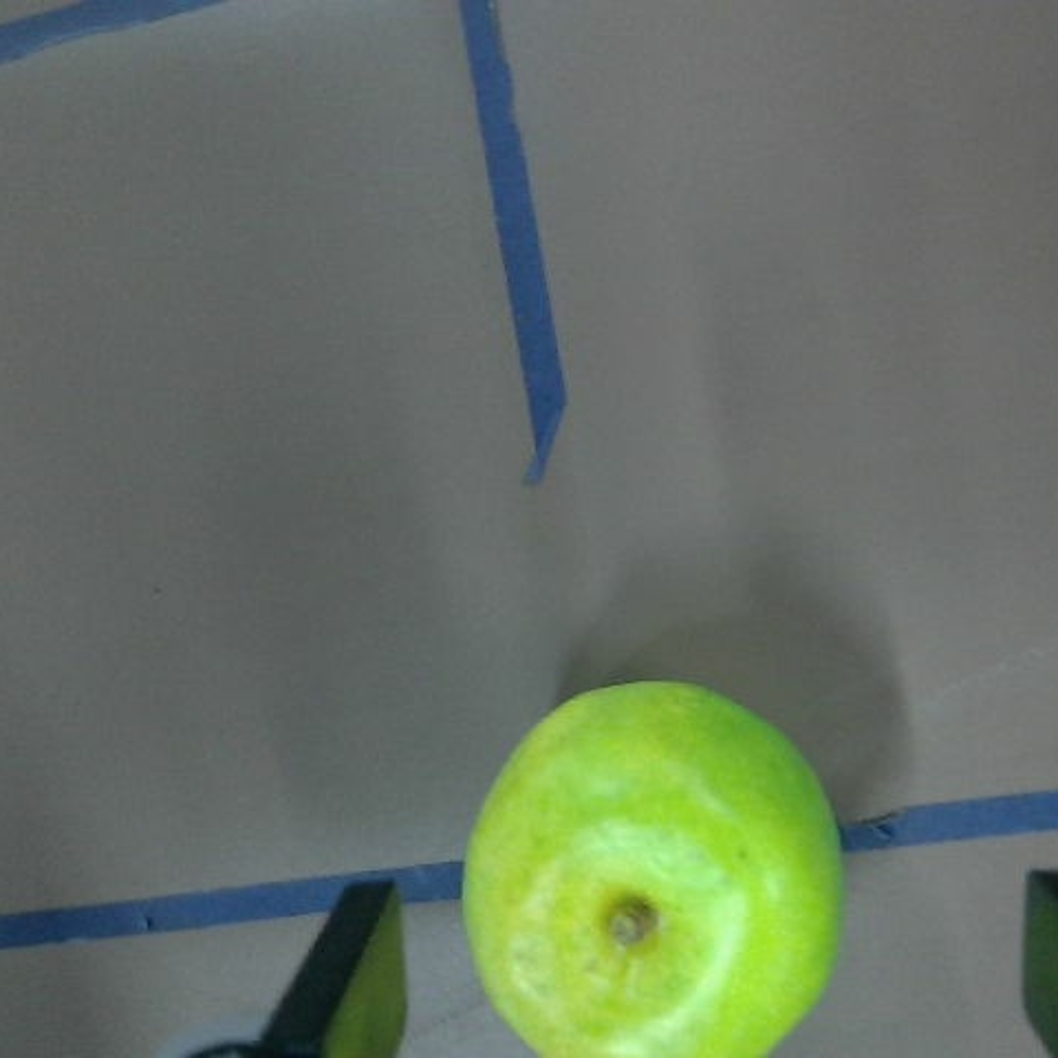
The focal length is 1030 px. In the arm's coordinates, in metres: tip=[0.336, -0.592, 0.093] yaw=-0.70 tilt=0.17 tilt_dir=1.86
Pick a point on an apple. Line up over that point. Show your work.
Apple: at (653, 865)
Going straight down, the gripper lands at: (718, 832)
Error right in the image ≈ -0.013 m
Error up in the image ≈ -0.007 m
Image right, in the arm's axes = (cos(yaw), sin(yaw)) = (cos(-0.70), sin(-0.70)) = (0.765, -0.644)
Image up, in the arm's axes = (-sin(yaw), cos(yaw)) = (0.644, 0.765)
Move = error right × image right + error up × image up = -0.013 × (0.765, -0.644) + (-0.007) × (0.644, 0.765) = (-0.014, 0.003) m
Target = tip + move = (0.336, -0.592) + (-0.014, 0.003) = (0.322, -0.589) m
Length of the move = √((-0.014)² + 0.003²) = 0.014 m
Lined up before the move (within 0.02 m)? 0.014 < 0.02, so yes
